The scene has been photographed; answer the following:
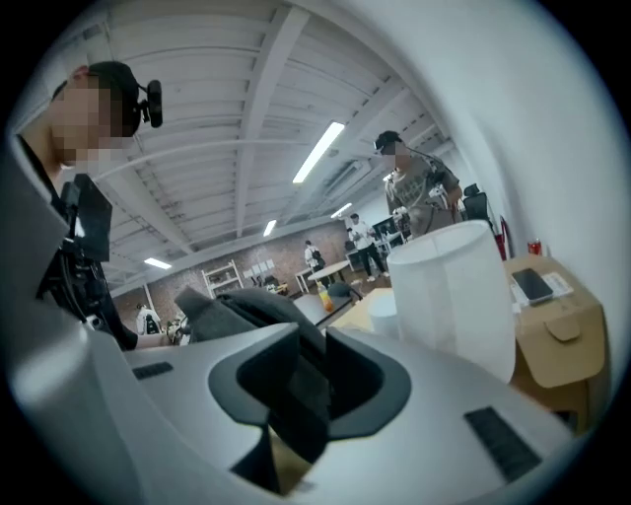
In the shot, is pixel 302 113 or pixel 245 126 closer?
pixel 245 126

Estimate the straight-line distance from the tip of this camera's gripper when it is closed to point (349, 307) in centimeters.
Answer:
110.8

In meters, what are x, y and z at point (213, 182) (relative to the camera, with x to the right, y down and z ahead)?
(-1.845, -1.242, 2.294)

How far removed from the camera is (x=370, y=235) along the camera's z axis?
134.34 inches

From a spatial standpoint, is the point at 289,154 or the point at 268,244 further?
the point at 268,244

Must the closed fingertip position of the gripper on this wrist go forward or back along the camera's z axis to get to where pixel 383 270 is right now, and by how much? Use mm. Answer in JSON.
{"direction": "forward", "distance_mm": 3398}

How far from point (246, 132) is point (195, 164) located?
1.028 metres

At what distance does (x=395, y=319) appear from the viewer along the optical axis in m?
0.296

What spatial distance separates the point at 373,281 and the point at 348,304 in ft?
9.170

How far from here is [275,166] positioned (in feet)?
8.845

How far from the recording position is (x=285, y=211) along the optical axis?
15.924 feet

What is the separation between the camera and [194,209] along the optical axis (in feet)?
8.735

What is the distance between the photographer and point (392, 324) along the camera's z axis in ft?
0.987

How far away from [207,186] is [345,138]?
2706 millimetres

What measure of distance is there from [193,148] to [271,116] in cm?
110.0

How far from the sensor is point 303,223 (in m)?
5.632

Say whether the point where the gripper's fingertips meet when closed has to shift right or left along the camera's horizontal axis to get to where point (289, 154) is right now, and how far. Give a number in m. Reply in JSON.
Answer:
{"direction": "left", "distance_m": 0.459}

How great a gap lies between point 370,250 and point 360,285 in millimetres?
957

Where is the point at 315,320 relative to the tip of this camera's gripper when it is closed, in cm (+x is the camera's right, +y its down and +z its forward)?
(1.5, 45.1, 90.9)

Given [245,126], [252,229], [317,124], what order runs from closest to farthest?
1. [245,126]
2. [317,124]
3. [252,229]

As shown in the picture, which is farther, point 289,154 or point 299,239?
point 299,239

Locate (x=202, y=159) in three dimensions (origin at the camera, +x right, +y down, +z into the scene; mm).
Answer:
(-1649, -1353, 1693)

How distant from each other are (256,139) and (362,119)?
1.823 meters

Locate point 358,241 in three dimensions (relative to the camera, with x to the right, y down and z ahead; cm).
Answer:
(106.6, -22.3, 346.9)

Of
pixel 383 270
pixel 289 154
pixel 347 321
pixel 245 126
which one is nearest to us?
pixel 347 321

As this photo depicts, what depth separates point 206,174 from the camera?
6.587 feet

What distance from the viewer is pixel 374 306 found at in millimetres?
364
